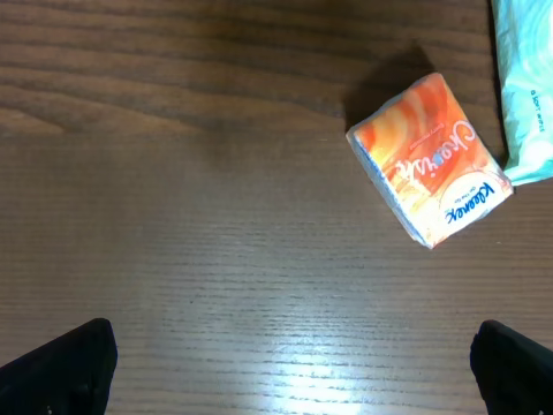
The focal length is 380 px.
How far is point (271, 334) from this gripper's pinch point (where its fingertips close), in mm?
135

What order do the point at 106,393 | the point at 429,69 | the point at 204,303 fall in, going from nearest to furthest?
the point at 106,393, the point at 429,69, the point at 204,303

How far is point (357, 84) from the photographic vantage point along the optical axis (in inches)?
7.98

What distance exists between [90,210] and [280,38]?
0.14 m

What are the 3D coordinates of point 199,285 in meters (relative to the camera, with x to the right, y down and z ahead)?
(-0.044, 0.045, 0.221)

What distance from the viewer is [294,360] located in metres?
0.23

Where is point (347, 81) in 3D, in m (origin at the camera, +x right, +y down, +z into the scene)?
(0.039, -0.069, 0.203)

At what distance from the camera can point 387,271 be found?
8.54 inches

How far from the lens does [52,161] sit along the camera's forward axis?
213mm

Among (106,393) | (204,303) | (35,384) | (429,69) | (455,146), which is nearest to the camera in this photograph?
(35,384)

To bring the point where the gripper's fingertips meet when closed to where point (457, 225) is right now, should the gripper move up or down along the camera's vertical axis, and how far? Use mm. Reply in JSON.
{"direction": "up", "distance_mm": 25}

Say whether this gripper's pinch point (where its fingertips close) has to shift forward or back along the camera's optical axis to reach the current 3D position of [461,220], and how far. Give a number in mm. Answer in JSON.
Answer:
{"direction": "forward", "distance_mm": 87}

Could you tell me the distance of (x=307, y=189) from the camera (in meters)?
0.21

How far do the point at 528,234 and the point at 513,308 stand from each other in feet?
0.15

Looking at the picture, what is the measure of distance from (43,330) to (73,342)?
17.9 centimetres

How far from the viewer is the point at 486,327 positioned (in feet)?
0.29

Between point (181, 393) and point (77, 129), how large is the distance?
166mm

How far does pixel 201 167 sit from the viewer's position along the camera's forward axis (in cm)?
21.1

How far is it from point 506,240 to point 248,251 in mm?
152

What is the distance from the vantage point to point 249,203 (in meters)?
0.21

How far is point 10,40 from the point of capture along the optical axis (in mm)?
204

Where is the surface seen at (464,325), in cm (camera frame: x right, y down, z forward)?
(11.4, 7.2, 22.0)

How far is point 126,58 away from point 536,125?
216mm

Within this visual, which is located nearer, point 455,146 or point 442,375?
point 455,146

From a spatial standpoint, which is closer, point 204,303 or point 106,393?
point 106,393

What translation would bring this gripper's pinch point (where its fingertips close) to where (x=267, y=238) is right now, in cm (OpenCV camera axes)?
(-0.8, -1.6, 12.1)

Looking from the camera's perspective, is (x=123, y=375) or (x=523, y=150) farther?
(x=123, y=375)
